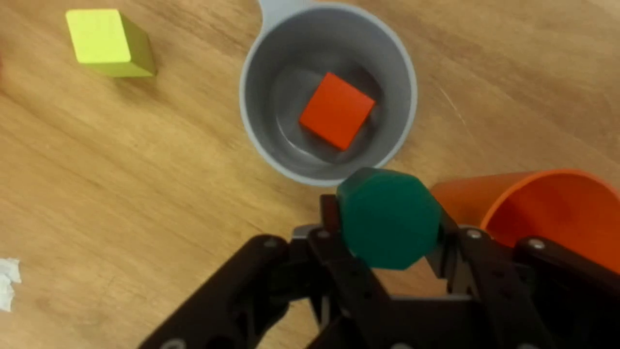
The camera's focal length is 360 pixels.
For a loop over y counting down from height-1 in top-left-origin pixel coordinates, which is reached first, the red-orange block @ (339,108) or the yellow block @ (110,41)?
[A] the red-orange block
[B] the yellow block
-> A
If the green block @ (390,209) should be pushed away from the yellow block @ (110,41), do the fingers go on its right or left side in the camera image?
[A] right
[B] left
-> B
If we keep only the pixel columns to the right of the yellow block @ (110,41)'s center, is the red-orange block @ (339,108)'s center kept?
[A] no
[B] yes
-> B
